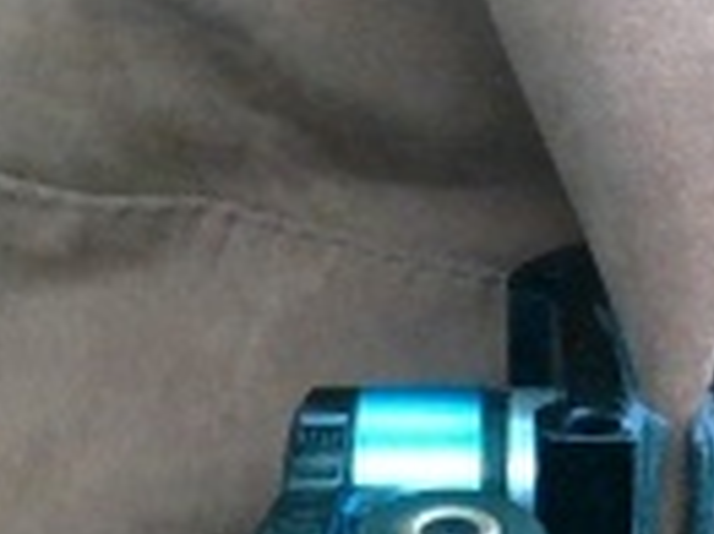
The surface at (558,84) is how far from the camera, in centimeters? Maybe 8.5 cm.
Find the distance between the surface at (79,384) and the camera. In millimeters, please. Maybe 118 mm.
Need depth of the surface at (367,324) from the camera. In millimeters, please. Around 121 mm.
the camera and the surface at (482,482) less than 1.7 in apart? no
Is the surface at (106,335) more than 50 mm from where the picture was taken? yes
